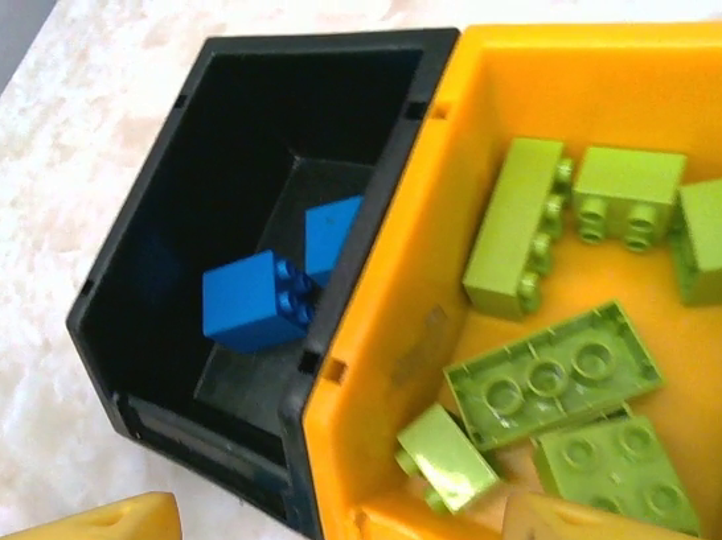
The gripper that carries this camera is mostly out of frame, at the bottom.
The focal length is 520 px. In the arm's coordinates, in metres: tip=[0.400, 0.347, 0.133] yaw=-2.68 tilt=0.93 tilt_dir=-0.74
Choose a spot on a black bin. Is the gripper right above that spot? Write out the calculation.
Black bin: pixel (287, 124)
Spot straight below the gripper: (455, 527)
Offset right in the picture ≈ -0.066 m
Offset up in the picture ≈ 0.187 m
Picture right, in the arm's axes = (cos(yaw), sin(yaw)) = (cos(-2.68), sin(-2.68)) = (-0.895, -0.445)
Picture up, in the arm's axes = (-sin(yaw), cos(yaw)) = (0.445, -0.895)
Move = offset right · picture right + offset up · picture up = -0.066 · (-0.895, -0.445) + 0.187 · (0.445, -0.895) = (0.142, -0.138) m
Goal = tip + move = (0.400, 0.347) + (0.142, -0.138) = (0.542, 0.209) m
Length of the move = √(0.142² + (-0.138)²) = 0.198 m
Lined up (within 0.02 m)? 0.198 ≥ 0.02, so no
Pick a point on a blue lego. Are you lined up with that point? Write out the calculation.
Blue lego: pixel (257, 297)
Spot straight below the gripper: (455, 527)
Offset right in the picture ≈ -0.078 m
Offset up in the picture ≈ 0.095 m
Picture right, in the arm's axes = (cos(yaw), sin(yaw)) = (cos(-2.68), sin(-2.68)) = (-0.895, -0.445)
Picture up, in the arm's axes = (-sin(yaw), cos(yaw)) = (0.445, -0.895)
Move = offset right · picture right + offset up · picture up = -0.078 · (-0.895, -0.445) + 0.095 · (0.445, -0.895) = (0.112, -0.050) m
Goal = tip + move = (0.400, 0.347) + (0.112, -0.050) = (0.512, 0.297) m
Length of the move = √(0.112² + (-0.050)²) = 0.123 m
Lined up (within 0.02 m)? 0.123 ≥ 0.02, so no
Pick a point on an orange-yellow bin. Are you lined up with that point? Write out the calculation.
Orange-yellow bin: pixel (645, 86)
Spot straight below the gripper: (455, 527)
Offset right in the picture ≈ 0.077 m
Offset up in the picture ≈ 0.120 m
Picture right, in the arm's axes = (cos(yaw), sin(yaw)) = (cos(-2.68), sin(-2.68)) = (-0.895, -0.445)
Picture up, in the arm's axes = (-sin(yaw), cos(yaw)) = (0.445, -0.895)
Move = offset right · picture right + offset up · picture up = 0.077 · (-0.895, -0.445) + 0.120 · (0.445, -0.895) = (-0.016, -0.142) m
Goal = tip + move = (0.400, 0.347) + (-0.016, -0.142) = (0.384, 0.205) m
Length of the move = √((-0.016)² + (-0.142)²) = 0.143 m
Lined up (within 0.02 m)? 0.143 ≥ 0.02, so no
